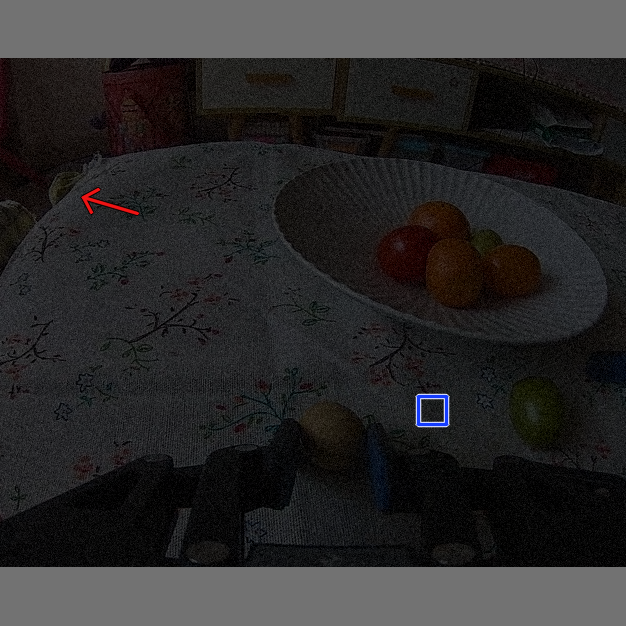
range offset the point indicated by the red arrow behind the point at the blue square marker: 0.114 m.
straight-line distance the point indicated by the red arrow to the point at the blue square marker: 0.302 m.
